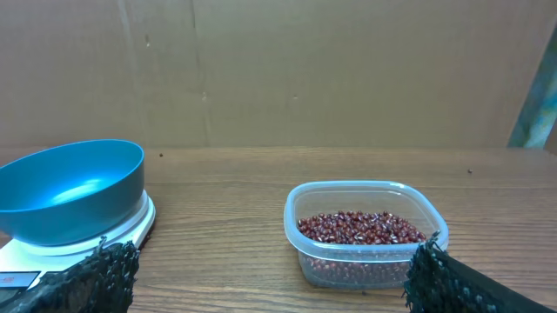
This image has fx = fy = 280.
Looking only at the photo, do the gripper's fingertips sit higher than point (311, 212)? No.
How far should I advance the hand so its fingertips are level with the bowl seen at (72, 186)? 26.6 cm.
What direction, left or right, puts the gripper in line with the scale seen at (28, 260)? Left.
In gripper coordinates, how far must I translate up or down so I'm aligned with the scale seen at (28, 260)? Down by 16.3 cm.
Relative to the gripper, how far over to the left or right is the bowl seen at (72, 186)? Left by 28.8 cm.
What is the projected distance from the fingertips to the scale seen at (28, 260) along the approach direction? 15.9 cm.
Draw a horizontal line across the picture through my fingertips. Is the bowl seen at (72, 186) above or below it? Above.
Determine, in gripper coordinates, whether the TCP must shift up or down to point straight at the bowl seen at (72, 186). Down.
